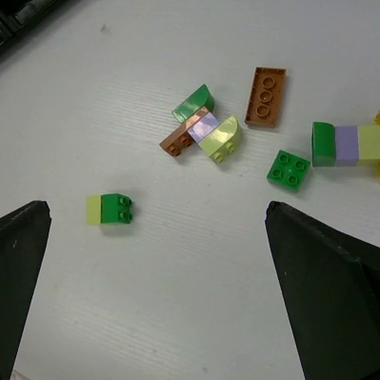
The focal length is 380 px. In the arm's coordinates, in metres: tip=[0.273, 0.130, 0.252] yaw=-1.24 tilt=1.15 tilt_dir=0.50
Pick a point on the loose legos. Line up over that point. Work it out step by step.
Loose legos: pixel (202, 130)
Where the gripper would land: (245, 239)
Gap right in the picture ≈ -0.033 m
Gap up in the picture ≈ 0.110 m
Picture right, in the arm's axes = (cos(yaw), sin(yaw)) = (cos(-1.24), sin(-1.24)) = (0.325, -0.946)
Picture up, in the arm's axes = (-sin(yaw), cos(yaw)) = (0.946, 0.325)
Move = gap right × picture right + gap up × picture up = -0.033 × (0.325, -0.946) + 0.110 × (0.946, 0.325) = (0.093, 0.067) m
Goal = tip + move = (0.273, 0.130) + (0.093, 0.067) = (0.366, 0.197) m
Distance to move = √(0.093² + 0.067²) = 0.115 m
Lined up already (within 0.02 m)? 0.115 ≥ 0.02, so no
